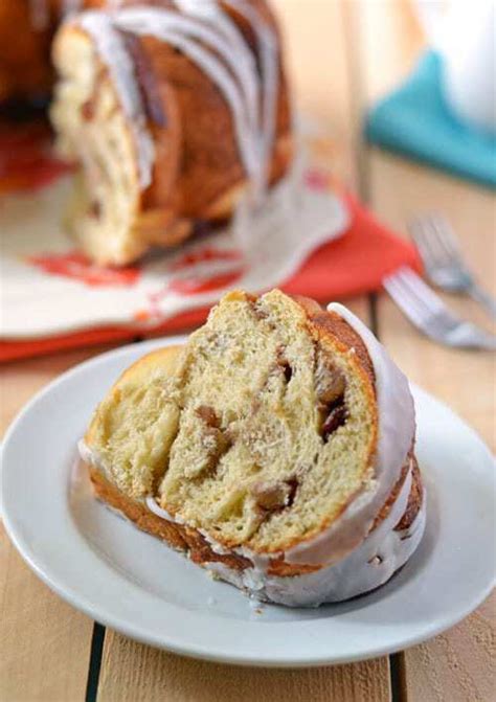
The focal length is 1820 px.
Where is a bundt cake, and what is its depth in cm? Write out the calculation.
Pixel: (268, 450)
Endpoints: (114, 387), (422, 513)
Size in the image = √((422 - 114)² + (513 - 387)²) = 333 px
Physical size ≈ 12.0 cm
Distance = focal length · physical size / size in the image = 1820 · 12.0 / 333 = 65.6 cm
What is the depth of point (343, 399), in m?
0.65
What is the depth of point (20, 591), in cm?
69.3
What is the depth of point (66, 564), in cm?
65.5
